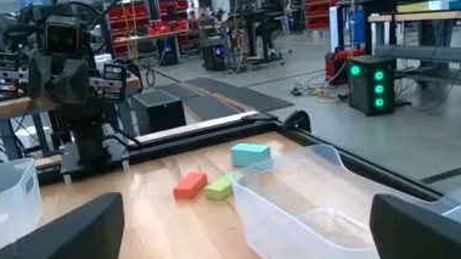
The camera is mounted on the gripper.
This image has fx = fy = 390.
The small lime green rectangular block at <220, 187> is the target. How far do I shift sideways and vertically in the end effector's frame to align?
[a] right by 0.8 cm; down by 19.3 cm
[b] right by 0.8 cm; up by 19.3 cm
[a] right by 0.8 cm; down by 19.3 cm
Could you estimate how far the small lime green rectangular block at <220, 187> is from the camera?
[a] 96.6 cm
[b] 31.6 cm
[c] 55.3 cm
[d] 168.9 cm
[c] 55.3 cm
